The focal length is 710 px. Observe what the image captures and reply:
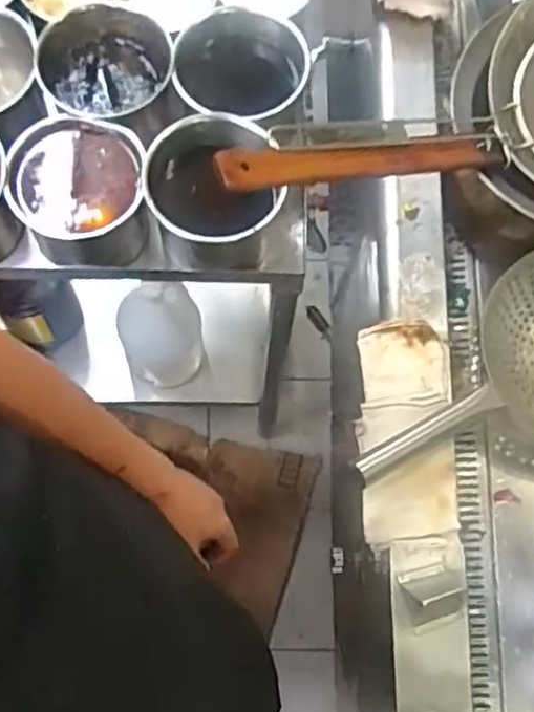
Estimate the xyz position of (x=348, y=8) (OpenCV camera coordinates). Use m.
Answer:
(0.132, -0.565, 1.257)

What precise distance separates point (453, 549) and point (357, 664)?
28.6 cm

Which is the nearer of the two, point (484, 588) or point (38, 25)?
point (484, 588)

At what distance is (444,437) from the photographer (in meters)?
0.765

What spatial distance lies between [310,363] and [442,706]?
1119mm

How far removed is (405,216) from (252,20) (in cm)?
29.8

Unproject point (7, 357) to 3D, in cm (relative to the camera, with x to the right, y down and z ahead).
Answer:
(-17.4, 0.1, 46.8)

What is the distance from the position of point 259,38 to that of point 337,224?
2.926 ft

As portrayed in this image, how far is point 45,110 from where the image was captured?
863 millimetres

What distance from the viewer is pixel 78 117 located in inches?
33.29

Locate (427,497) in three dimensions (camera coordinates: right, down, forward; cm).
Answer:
(17.4, 15.5, 76.0)

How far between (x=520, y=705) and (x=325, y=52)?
1.055 metres

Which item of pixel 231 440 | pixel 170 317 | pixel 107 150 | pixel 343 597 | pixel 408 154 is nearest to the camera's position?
pixel 408 154

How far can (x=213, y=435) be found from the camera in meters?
1.635

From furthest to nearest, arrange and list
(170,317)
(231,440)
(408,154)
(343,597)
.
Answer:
(231,440), (170,317), (343,597), (408,154)

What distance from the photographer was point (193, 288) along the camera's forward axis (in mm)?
1474

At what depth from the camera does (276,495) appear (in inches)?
62.00

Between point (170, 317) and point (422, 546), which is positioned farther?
point (170, 317)

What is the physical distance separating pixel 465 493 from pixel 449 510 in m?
0.101

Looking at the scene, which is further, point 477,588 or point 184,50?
point 184,50

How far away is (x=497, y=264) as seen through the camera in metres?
0.946

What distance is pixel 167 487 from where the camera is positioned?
24.52 inches

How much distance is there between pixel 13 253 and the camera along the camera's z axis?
870mm
